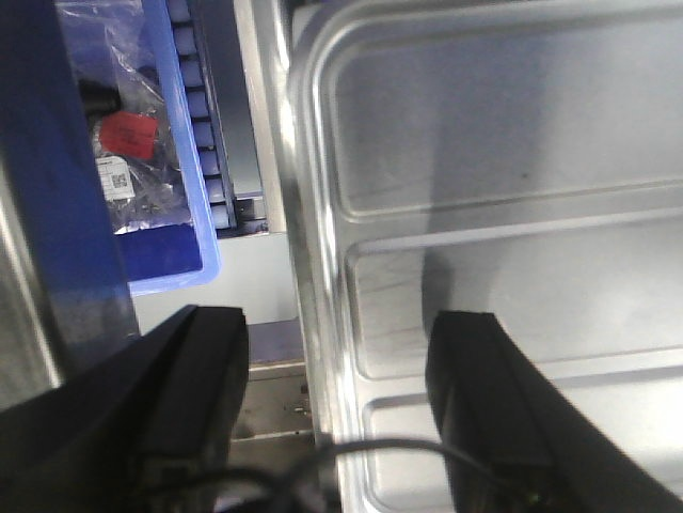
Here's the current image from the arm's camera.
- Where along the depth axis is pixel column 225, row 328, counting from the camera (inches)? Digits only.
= 4.4
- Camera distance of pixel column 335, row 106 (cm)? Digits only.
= 10.9
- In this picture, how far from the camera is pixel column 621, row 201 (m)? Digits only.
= 0.120
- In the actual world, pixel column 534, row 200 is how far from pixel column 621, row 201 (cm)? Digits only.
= 2.1
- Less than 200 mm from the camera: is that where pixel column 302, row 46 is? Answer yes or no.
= Yes
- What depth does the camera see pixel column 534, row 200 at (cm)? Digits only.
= 11.8
